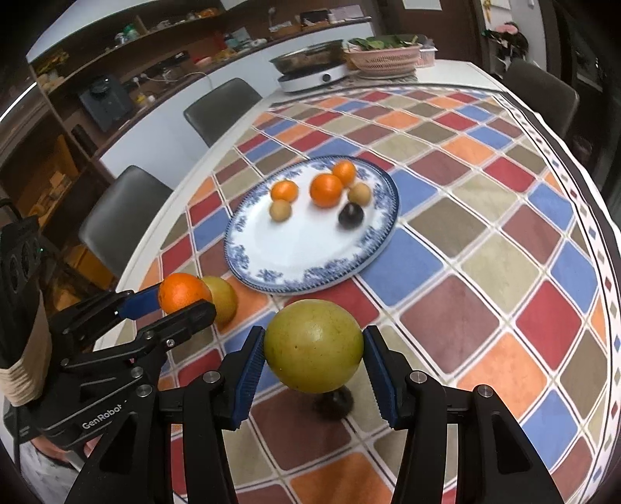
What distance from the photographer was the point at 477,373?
0.456ft

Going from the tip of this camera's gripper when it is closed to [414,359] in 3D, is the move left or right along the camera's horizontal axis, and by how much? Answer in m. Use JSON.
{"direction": "right", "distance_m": 0.077}

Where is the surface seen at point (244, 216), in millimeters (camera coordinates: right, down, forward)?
(-95, -69, 312)

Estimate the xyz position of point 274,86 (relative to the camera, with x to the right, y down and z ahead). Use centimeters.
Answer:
(-31.5, -143.9, 149.1)

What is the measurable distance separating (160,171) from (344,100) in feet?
2.874

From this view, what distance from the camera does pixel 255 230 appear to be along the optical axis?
0.296 m

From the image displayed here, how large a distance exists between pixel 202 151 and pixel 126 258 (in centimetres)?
72.1

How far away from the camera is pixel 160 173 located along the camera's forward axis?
2.882 ft

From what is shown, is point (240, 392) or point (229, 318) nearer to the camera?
point (240, 392)

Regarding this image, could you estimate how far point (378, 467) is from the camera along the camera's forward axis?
0.126 meters

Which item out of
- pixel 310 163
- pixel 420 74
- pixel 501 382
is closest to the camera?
pixel 501 382

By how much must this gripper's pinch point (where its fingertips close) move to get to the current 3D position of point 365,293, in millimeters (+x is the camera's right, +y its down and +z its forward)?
(44, -13, 79)

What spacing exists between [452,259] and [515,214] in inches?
4.40

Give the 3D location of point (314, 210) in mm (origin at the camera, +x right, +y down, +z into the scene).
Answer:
(1, -68, 282)

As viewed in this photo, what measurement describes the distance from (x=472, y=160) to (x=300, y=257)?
0.272 m

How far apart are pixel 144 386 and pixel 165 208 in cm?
51.8

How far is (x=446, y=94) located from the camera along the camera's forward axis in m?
0.390

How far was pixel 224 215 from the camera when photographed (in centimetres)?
35.0

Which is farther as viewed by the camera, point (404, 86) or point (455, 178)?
point (404, 86)

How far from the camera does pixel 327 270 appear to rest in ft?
0.723

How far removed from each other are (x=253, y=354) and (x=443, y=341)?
148 mm

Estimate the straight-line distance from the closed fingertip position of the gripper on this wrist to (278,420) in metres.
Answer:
0.104

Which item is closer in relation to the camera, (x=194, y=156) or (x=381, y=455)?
(x=381, y=455)

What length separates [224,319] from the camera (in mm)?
227

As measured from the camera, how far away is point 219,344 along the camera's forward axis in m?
0.227

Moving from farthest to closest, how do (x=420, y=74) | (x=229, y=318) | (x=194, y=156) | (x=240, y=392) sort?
1. (x=194, y=156)
2. (x=420, y=74)
3. (x=229, y=318)
4. (x=240, y=392)

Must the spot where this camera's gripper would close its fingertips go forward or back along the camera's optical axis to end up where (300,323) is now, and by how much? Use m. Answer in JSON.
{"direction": "back", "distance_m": 0.030}
